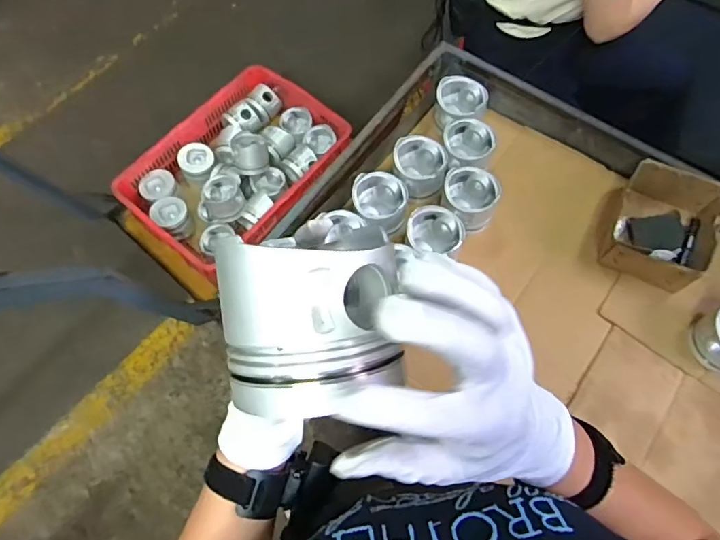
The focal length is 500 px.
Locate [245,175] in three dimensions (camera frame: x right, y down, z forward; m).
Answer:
(-0.331, -0.274, 1.433)

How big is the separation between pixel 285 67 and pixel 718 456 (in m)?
2.305

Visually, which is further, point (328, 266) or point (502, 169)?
point (502, 169)

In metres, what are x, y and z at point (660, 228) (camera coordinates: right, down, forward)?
(0.553, -0.077, 0.913)

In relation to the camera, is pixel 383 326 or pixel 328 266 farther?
pixel 328 266

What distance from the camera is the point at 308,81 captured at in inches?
98.00

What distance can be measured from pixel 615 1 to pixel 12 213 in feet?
5.910

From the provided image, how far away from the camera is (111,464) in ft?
4.561

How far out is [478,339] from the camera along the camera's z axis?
23.8 centimetres

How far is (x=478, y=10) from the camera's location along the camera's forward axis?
1.089 metres

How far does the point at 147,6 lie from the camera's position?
2.212 metres

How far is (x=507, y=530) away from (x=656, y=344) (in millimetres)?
733

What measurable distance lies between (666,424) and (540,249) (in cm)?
38.5

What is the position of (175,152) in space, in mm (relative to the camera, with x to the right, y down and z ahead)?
(-543, -347, 1460)

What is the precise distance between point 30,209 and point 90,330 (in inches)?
19.29

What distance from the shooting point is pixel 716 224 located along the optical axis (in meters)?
0.875

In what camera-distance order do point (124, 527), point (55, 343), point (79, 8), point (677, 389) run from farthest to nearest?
1. point (79, 8)
2. point (55, 343)
3. point (124, 527)
4. point (677, 389)

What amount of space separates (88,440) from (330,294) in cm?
147.1

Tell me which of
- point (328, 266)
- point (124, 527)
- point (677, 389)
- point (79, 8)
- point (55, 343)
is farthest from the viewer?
point (79, 8)

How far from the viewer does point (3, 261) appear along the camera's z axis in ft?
5.333

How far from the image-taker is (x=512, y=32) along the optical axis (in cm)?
104.0

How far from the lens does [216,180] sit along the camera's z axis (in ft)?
4.496

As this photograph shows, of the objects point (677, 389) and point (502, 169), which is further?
point (502, 169)
